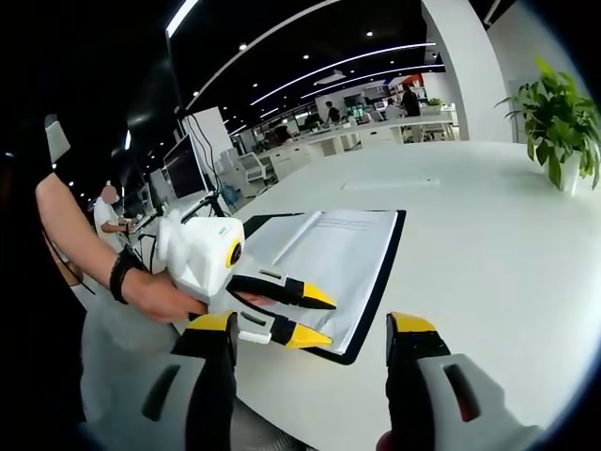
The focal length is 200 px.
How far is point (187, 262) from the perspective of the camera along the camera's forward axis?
0.461 ft

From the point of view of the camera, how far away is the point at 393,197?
17.43 inches

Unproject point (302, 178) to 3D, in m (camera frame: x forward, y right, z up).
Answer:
(0.871, -0.025, 0.229)

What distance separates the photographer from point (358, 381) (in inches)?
5.78

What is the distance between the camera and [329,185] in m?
0.67

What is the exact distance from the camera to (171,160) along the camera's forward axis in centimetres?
68.0

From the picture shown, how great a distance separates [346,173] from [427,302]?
2.023 ft

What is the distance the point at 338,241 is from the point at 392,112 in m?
4.86

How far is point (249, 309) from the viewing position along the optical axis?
0.582ft

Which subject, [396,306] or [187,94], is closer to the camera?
[396,306]

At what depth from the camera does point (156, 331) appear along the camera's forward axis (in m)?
0.28

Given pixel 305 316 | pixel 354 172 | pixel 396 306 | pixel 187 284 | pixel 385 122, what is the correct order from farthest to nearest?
pixel 385 122 > pixel 354 172 > pixel 305 316 > pixel 396 306 > pixel 187 284

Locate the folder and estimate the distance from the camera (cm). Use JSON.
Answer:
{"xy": [378, 277], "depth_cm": 25.6}

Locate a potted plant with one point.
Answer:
(564, 122)

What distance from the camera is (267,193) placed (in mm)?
873

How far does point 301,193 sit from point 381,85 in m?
5.07

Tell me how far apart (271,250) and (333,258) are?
151 millimetres

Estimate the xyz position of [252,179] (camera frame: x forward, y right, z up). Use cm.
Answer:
(335.6, -100.1, 88.9)

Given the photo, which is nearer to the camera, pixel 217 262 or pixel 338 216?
pixel 217 262
